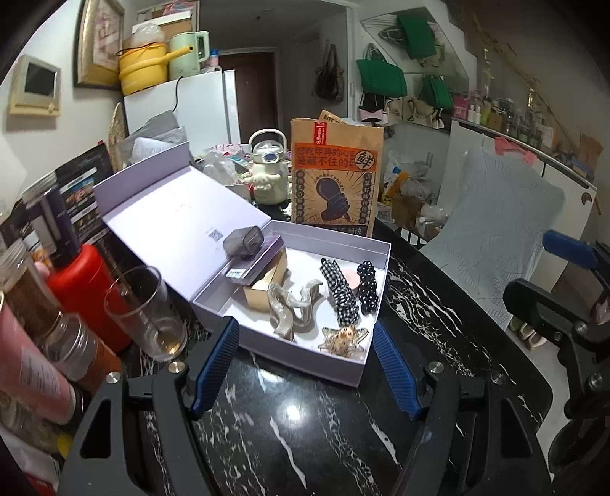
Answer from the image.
> Let me know the depth of the dotted clip at <368, 286>. Answer in inches. Answer in JSON.
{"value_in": 12.9}
> does the grey case at <244, 242> sit closer to the lens than the star-shaped amber clip at <343, 338> does
Answer in JSON.
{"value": false}
> is the camera less than 20 inches away from the checked clip at <341, 294>
Answer in JSON.
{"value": true}
> Can you measure the spot at pixel <288, 234> to the lilac box at <366, 244>? Answer in inches. Answer in JSON.
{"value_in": 5.7}
> So how far away from us is the lilac box at <366, 244> in this picture? Answer in inches. Answer in JSON.
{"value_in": 15.0}
> Please tell me the depth of the black marbled desk at <305, 427> as seen from the camera. Answer in inches. Answer in JSON.
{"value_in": 8.0}
